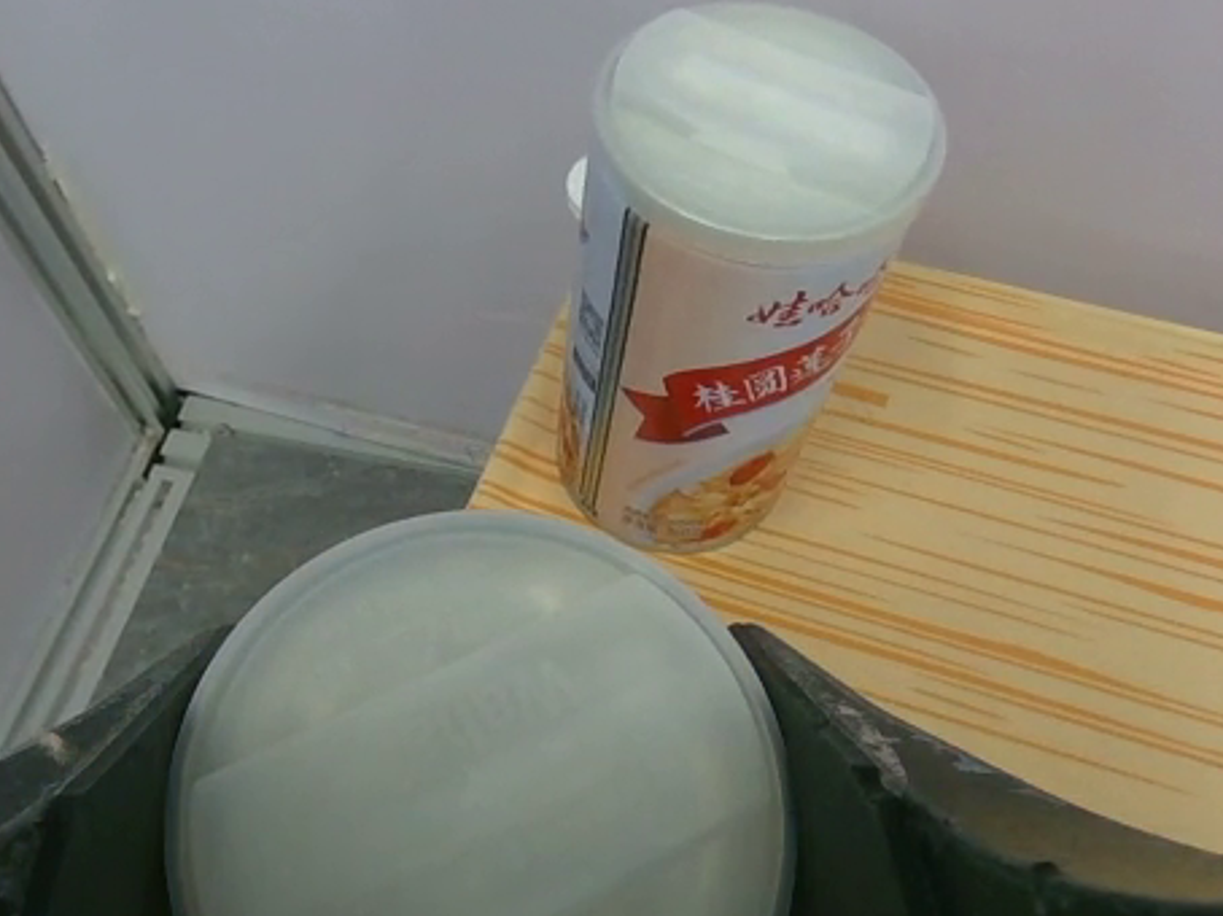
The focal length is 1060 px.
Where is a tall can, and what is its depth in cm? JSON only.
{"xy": [769, 144], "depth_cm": 19.8}
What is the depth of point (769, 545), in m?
0.290
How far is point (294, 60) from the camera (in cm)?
46.0
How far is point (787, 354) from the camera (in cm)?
21.9
